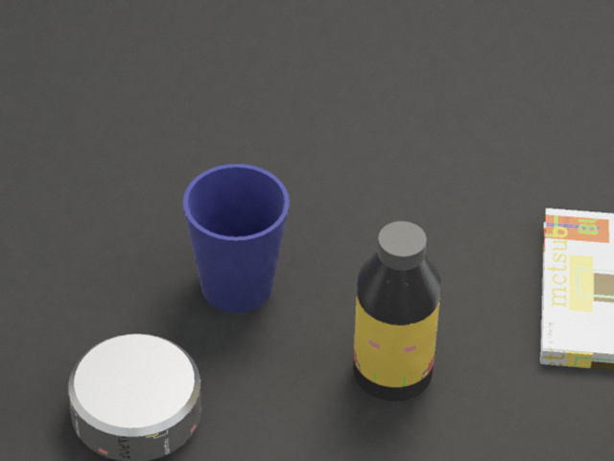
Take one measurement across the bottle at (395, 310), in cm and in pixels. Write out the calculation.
Real size ≈ 5.2 cm
Endpoints: (356, 307), (437, 314)
Size in the image = √((437 − 356)² + (314 − 307)²) = 81 px
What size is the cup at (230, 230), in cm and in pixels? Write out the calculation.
Real size ≈ 10.1 cm
Endpoints: (215, 307), (243, 164)
Size in the image = √((243 − 215)² + (307 − 164)²) = 146 px
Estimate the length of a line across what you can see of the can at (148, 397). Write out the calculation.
Real size ≈ 8.3 cm
Endpoints: (69, 397), (200, 397)
Size in the image = 200 − 69 = 131 px
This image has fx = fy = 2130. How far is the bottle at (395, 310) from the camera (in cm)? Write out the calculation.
Depth = focal length × real size ÷ size in the image = 2130 × 5.2 ÷ 81 = 136.7 cm
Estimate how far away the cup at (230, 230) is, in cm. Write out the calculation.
Depth = focal length × real size ÷ size in the image = 2130 × 10.1 ÷ 146 = 147.3 cm
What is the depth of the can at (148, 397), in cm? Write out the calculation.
Depth = focal length × real size ÷ size in the image = 2130 × 8.3 ÷ 131 = 135.0 cm
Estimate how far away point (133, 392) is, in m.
1.37
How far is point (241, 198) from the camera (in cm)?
145.6
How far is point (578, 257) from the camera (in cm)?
148.1
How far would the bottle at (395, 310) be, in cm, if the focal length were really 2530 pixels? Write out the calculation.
Depth = focal length × real size ÷ size in the image = 2530 × 5.2 ÷ 81 = 162.4 cm
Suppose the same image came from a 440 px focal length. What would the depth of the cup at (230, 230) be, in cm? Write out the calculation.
Depth = focal length × real size ÷ size in the image = 440 × 10.1 ÷ 146 = 30.4 cm
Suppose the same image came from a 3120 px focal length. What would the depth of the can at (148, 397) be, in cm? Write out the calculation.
Depth = focal length × real size ÷ size in the image = 3120 × 8.3 ÷ 131 = 197.7 cm
